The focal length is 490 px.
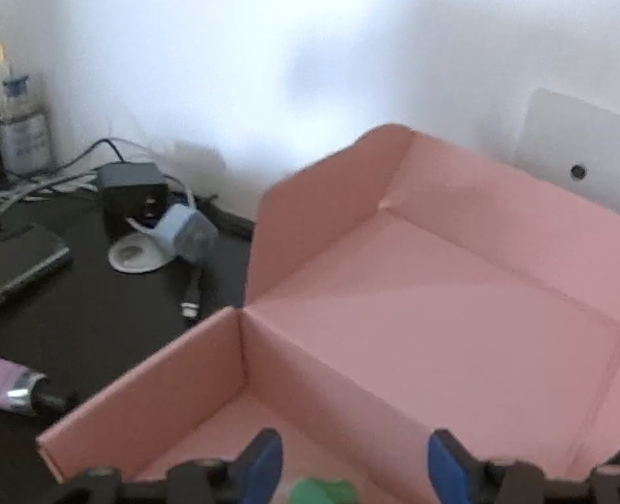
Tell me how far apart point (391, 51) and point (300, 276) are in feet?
0.583

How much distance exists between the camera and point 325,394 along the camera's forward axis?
0.215 metres

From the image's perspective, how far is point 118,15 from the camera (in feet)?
1.404

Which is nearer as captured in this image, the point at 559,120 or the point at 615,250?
the point at 615,250

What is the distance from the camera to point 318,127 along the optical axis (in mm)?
375

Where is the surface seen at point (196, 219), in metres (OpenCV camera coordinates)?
(-0.081, -0.024, 0.342)

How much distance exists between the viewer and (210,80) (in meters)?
0.408

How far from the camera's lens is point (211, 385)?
237mm

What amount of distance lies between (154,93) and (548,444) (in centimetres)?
44.5

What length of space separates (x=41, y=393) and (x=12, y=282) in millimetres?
132

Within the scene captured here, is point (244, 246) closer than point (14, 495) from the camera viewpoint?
No

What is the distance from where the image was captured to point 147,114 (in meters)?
0.467

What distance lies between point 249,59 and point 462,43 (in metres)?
0.174

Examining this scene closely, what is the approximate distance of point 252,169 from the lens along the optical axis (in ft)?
1.406

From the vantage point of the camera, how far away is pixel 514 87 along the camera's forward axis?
0.923 ft

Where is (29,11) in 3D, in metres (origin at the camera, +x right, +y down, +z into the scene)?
(-0.361, -0.322, 0.497)

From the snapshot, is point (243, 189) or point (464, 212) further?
point (243, 189)

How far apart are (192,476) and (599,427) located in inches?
6.11

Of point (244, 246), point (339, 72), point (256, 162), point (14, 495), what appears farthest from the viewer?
point (256, 162)

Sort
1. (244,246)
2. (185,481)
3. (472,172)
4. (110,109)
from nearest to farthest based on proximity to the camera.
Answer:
(185,481), (472,172), (244,246), (110,109)

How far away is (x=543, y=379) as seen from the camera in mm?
190

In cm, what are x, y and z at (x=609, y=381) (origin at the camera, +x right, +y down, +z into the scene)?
(13.5, 5.5, 18.4)

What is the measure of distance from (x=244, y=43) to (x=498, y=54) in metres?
0.202
